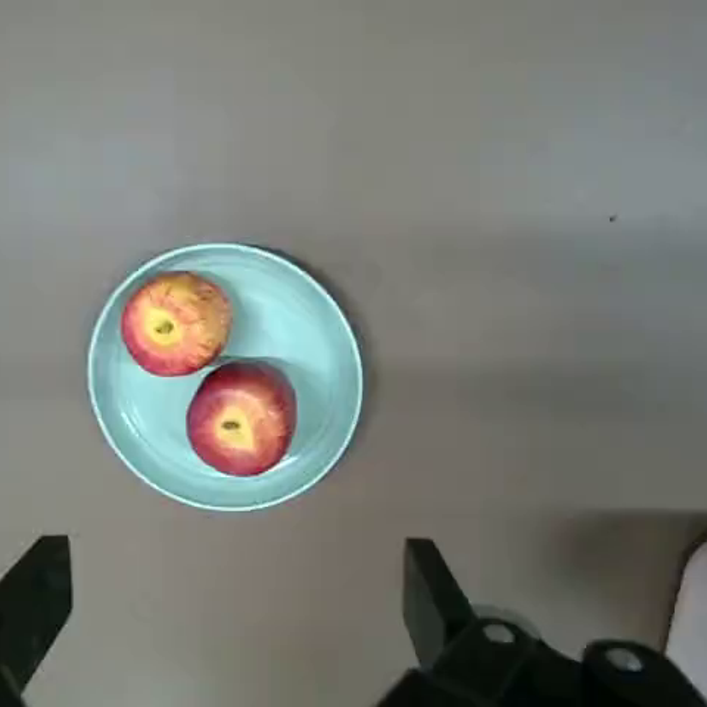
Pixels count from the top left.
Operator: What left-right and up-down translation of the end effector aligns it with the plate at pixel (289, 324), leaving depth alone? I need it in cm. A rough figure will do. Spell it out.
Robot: two centimetres to the right, then four centimetres up
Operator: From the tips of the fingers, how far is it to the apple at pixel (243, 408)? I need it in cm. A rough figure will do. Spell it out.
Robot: twenty-one centimetres
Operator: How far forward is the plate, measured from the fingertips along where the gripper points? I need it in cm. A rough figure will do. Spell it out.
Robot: twenty-six centimetres
